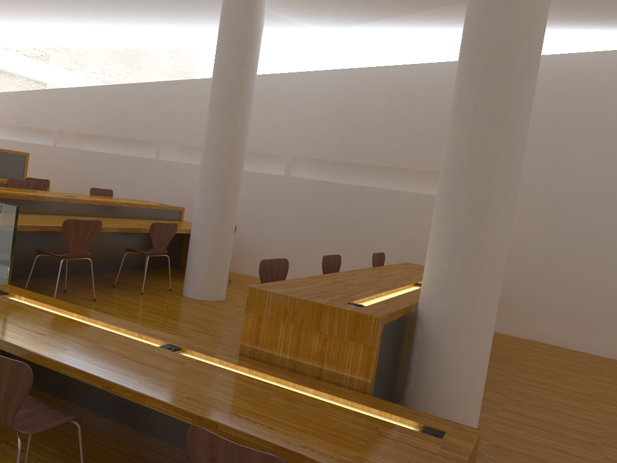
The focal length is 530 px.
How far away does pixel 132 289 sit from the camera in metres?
5.23

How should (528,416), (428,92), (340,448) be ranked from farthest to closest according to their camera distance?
(428,92) > (528,416) > (340,448)

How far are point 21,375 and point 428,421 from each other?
169 centimetres

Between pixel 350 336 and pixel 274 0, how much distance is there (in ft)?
15.1

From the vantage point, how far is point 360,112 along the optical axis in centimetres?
650

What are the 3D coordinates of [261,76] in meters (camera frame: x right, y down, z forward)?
(-0.62, -2.07, 7.11)

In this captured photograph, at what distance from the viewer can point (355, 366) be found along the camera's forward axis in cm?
261

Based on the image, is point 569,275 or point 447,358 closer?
point 447,358

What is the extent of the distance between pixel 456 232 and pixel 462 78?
83 cm

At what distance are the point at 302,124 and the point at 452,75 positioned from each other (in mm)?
1928

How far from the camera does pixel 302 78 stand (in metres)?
6.85

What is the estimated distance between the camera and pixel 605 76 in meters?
5.37

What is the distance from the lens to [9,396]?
2.12 metres

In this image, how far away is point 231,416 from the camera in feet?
6.83

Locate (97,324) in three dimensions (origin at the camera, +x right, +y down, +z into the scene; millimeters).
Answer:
(-1233, 545, 3130)

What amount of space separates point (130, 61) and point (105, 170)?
1726mm

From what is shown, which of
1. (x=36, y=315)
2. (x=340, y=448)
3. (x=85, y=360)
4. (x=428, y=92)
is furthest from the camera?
(x=428, y=92)

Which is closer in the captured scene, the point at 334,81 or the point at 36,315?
the point at 36,315

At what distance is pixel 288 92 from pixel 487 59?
443cm

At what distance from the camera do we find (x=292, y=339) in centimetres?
276

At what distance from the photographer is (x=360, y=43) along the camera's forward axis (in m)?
6.64

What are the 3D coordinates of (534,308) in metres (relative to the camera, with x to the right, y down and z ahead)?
(2.38, 0.82, 5.63)

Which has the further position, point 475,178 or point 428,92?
point 428,92
